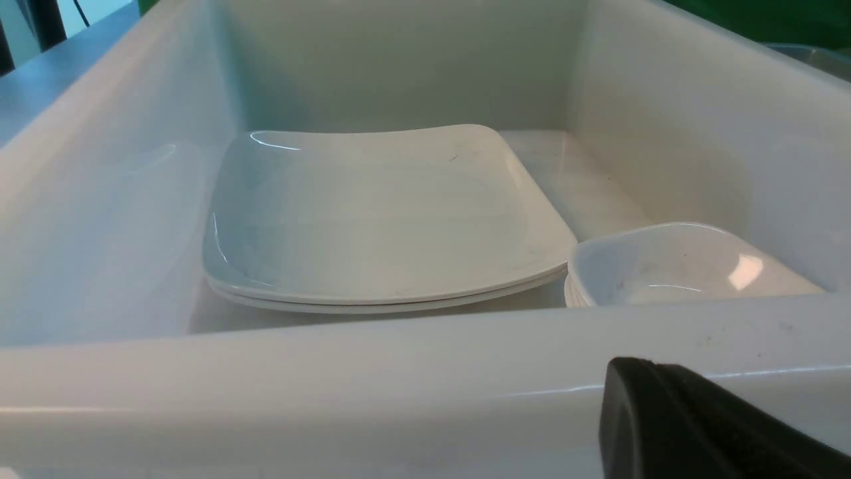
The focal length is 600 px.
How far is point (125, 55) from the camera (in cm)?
33.2
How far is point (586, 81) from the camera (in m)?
0.581
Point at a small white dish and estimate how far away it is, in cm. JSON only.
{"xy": [400, 217], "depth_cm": 45.6}
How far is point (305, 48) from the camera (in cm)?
54.1
